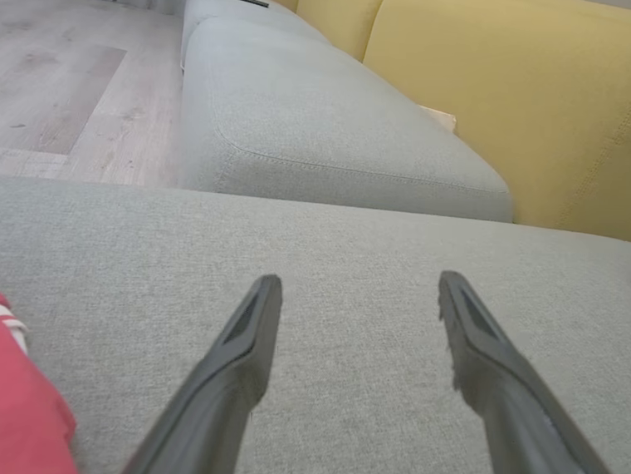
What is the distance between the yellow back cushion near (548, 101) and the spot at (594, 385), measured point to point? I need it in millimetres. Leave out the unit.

652

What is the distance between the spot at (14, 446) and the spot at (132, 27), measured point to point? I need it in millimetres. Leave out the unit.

2896

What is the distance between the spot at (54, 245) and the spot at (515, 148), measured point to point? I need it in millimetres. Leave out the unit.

797

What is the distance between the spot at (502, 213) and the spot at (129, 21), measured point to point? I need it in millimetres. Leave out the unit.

2753

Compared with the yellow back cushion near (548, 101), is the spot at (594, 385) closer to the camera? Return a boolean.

True

